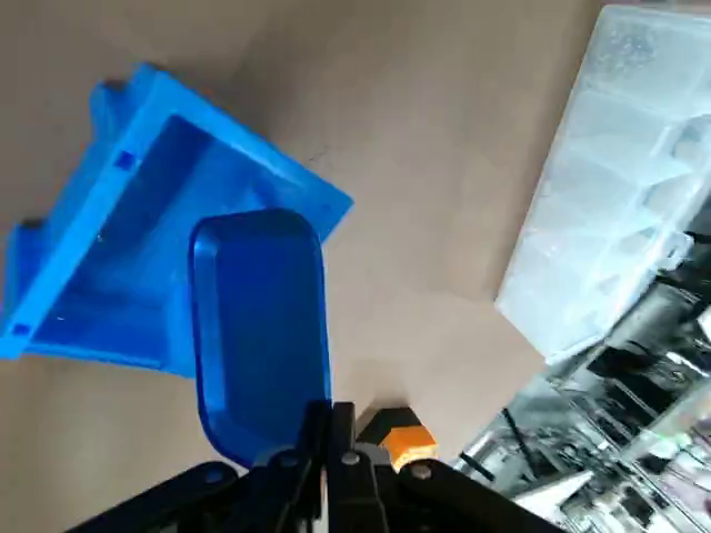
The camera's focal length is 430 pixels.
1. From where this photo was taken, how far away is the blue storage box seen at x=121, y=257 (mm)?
264 mm
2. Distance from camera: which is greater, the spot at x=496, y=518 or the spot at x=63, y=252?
the spot at x=63, y=252
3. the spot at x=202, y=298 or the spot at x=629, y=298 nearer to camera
the spot at x=202, y=298
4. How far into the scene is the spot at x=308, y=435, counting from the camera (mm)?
123 mm
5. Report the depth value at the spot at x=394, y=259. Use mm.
399 mm
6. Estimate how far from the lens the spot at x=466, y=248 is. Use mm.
447 mm
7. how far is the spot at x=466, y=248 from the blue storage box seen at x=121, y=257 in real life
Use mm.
317 mm
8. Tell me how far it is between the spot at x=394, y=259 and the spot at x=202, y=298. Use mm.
246 mm
